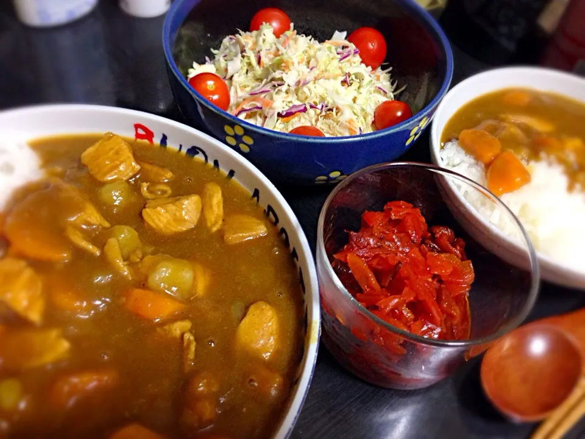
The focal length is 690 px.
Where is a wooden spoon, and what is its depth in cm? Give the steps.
Location: (532, 371)
Edges: (493, 403), (582, 324)
Apparent size = sqrt((582 - 493)**2 + (403 - 324)**2) = 119 px
Actual size ~ 5.3 cm
Distance from the camera = focal length * actual size / apparent size = 690 * 5.3 / 119 = 30.7 cm
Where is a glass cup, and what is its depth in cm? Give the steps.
Location: (486, 292)
Edges: (376, 384), (462, 177)
Apparent size = sqrt((462 - 376)**2 + (384 - 177)**2) = 224 px
Actual size ~ 9.8 cm
Distance from the camera = focal length * actual size / apparent size = 690 * 9.8 / 224 = 30.2 cm
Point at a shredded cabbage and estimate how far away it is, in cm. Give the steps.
Location: (298, 82)
Edges: (194, 63), (393, 98)
Apparent size = sqrt((393 - 194)**2 + (98 - 63)**2) = 202 px
Actual size ~ 11.5 cm
Distance from the camera = focal length * actual size / apparent size = 690 * 11.5 / 202 = 39.3 cm
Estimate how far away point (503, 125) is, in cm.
39.7
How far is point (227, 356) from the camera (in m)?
0.278
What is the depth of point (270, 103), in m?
0.372
